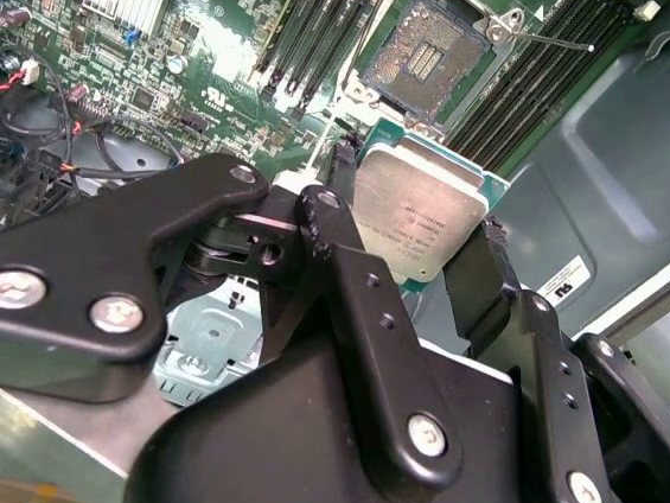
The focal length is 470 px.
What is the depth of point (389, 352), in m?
0.07
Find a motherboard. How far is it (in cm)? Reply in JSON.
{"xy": [259, 56], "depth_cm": 27.1}
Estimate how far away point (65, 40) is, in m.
0.27
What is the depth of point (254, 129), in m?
0.30
